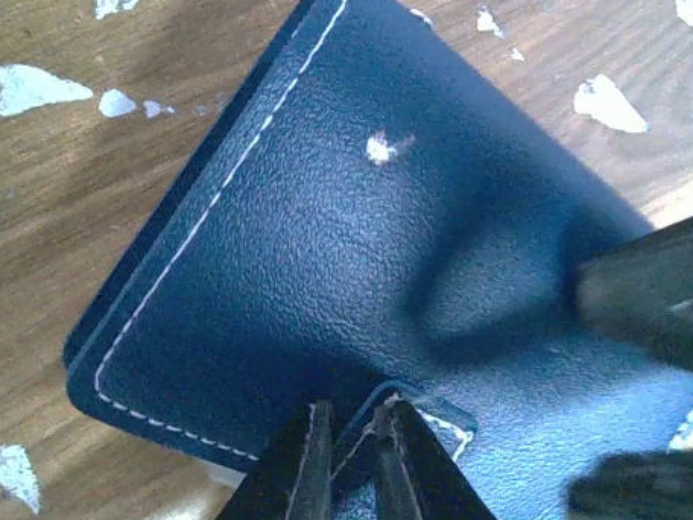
Find the depth of the point at 154,14. [inches] A rough figure will do.
4
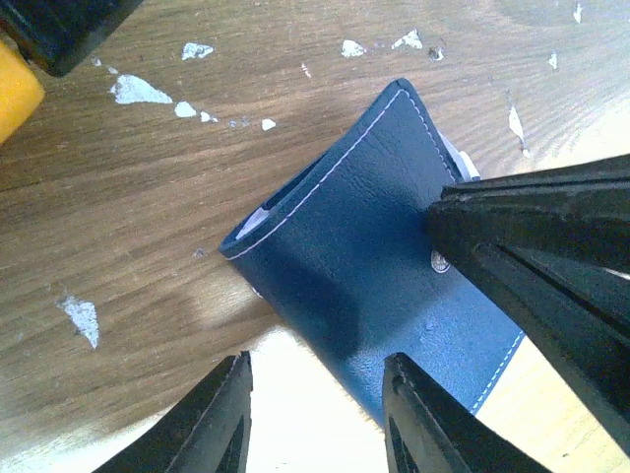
Find the depth of the point at 390,368. [inches] A rough figure will do.
4
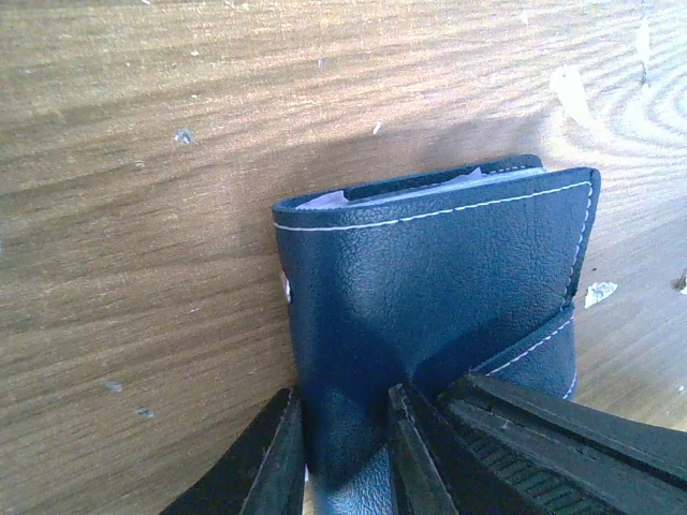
Find the depth of the point at 395,129. [inches] A rough figure will do.
4
